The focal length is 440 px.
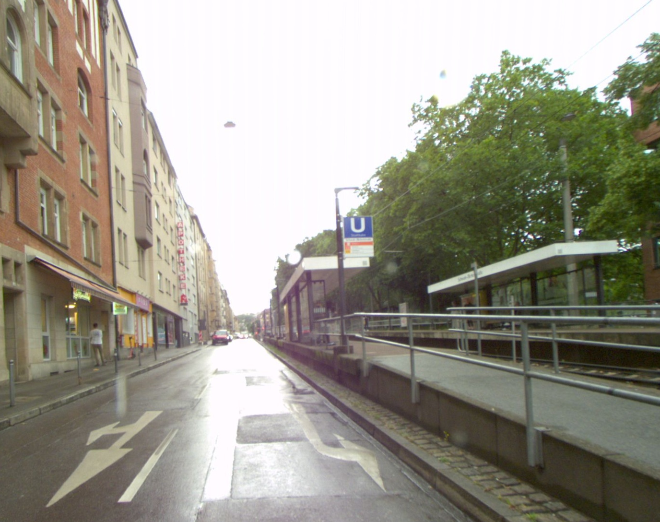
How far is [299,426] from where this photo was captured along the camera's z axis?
714cm

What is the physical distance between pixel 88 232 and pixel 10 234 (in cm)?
703

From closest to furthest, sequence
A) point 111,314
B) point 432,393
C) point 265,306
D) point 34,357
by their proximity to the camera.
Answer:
1. point 432,393
2. point 34,357
3. point 111,314
4. point 265,306

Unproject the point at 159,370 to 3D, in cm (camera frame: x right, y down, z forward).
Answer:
(-756, 476, 1784)

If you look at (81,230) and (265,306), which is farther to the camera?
(265,306)

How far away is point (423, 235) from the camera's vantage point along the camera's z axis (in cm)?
2893

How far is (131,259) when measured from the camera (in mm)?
24918

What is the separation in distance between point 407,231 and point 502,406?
2670 cm

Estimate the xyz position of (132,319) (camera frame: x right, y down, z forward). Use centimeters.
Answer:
(-1184, 342, 2432)

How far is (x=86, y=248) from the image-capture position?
18373mm

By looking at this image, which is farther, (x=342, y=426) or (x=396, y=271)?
(x=396, y=271)

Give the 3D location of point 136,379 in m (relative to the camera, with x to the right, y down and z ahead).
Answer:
(-6.94, 4.19, 14.33)

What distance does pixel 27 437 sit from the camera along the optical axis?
6186 mm

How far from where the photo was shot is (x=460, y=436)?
457 cm

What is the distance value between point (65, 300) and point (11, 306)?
3.09m

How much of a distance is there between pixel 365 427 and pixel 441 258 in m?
32.0

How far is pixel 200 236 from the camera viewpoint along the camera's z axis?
70.7 m

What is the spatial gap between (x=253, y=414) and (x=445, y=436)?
14.4 feet

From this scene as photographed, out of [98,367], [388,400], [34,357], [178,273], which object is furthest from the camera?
[178,273]

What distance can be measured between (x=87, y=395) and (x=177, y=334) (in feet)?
106

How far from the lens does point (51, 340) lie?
13.7 m

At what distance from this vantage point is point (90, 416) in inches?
315

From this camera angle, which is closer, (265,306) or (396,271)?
(396,271)
